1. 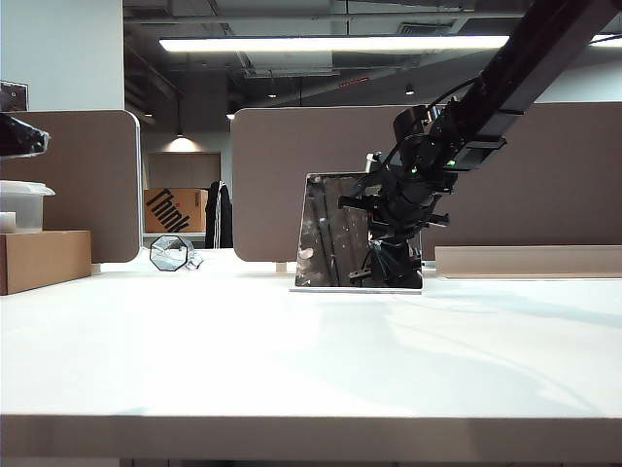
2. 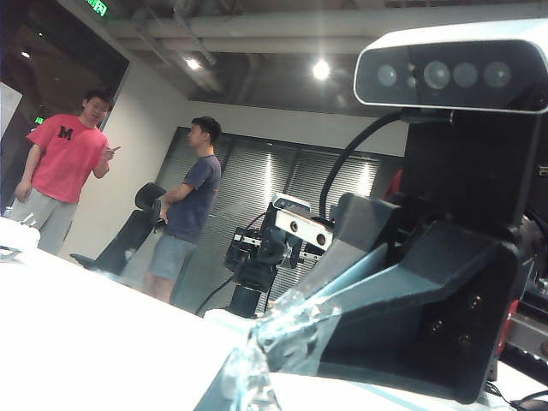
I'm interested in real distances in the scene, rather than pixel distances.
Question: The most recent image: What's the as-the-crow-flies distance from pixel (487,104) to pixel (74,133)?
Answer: roughly 2684 mm

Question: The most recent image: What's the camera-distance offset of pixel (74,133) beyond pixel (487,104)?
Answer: By about 2293 mm.

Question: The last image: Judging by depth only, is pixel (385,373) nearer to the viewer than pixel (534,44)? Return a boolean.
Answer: False

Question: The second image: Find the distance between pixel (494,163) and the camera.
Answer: Its depth is about 156 mm.

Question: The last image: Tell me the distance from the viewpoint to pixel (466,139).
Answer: I'd say 162 mm.

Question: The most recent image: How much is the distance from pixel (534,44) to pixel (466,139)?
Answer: I'd say 49 mm.

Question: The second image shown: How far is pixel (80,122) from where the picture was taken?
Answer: That's 2444 mm.

